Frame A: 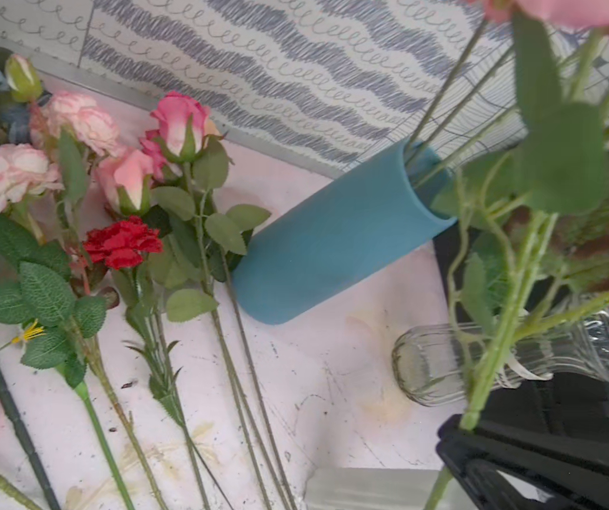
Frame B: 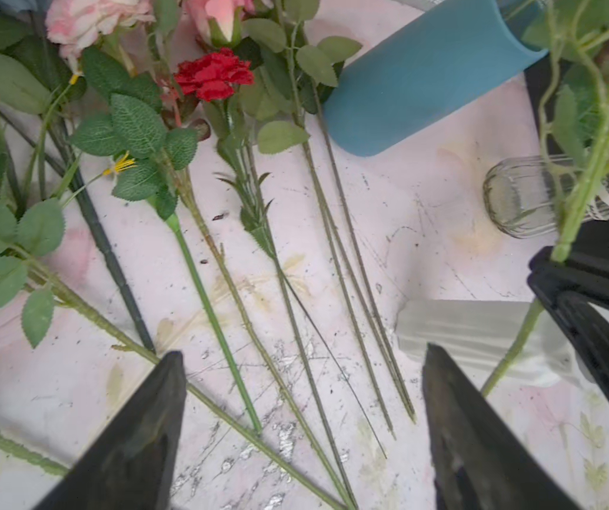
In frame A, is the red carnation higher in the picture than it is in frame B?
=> no
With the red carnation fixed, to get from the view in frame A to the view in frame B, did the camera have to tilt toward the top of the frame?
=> no
